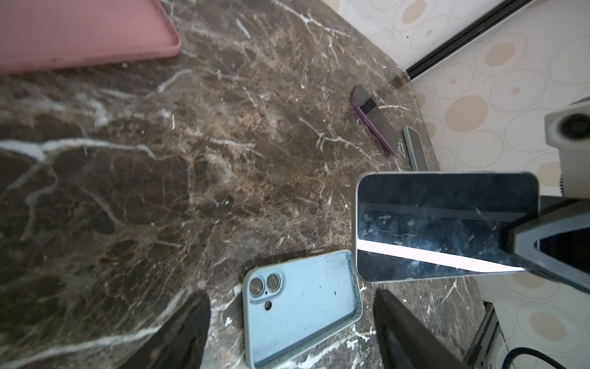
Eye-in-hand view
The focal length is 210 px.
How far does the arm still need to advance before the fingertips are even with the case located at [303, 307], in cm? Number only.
7.3
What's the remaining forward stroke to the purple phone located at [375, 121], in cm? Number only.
35.7
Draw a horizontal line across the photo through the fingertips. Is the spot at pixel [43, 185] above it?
yes
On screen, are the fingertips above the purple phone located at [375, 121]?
no
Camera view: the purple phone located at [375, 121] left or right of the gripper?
right
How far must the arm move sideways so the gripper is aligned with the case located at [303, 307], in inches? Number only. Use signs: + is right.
0.5
